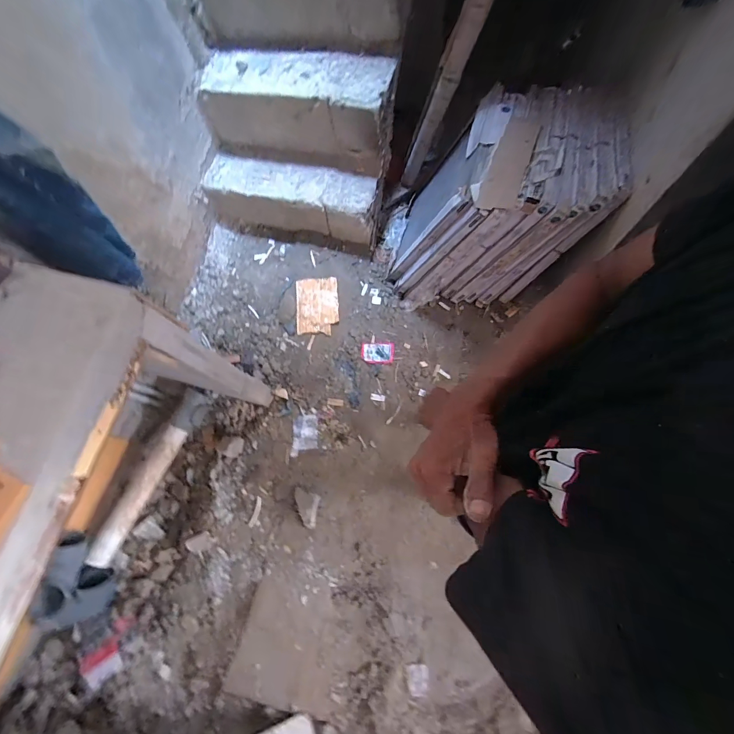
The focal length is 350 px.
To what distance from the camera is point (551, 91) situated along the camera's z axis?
136.0cm

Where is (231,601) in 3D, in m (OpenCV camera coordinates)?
(-0.502, 0.865, 1.304)

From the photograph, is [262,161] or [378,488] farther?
[262,161]

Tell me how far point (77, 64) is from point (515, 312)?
180.4cm

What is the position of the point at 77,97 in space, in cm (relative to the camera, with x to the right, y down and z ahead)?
(-97.0, -90.2, 118.1)

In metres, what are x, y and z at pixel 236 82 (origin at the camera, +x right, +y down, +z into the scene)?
(-0.530, -1.154, 1.434)

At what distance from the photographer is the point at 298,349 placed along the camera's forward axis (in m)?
1.60

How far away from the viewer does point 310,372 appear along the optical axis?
1.59 metres

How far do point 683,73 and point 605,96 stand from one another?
328mm

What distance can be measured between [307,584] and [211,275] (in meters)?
1.43

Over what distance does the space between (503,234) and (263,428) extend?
1.20m

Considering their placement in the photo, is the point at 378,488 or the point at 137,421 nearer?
the point at 378,488

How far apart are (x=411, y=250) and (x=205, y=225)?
1.02 metres

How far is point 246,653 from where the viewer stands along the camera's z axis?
1257 millimetres

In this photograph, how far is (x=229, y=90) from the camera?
56.78 inches

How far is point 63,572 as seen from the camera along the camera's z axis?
1.25 m

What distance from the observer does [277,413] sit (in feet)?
5.02

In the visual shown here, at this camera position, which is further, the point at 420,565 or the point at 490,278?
the point at 490,278

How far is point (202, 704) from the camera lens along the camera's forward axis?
120.5cm

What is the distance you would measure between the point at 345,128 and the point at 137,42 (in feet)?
2.49

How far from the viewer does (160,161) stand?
1456 mm
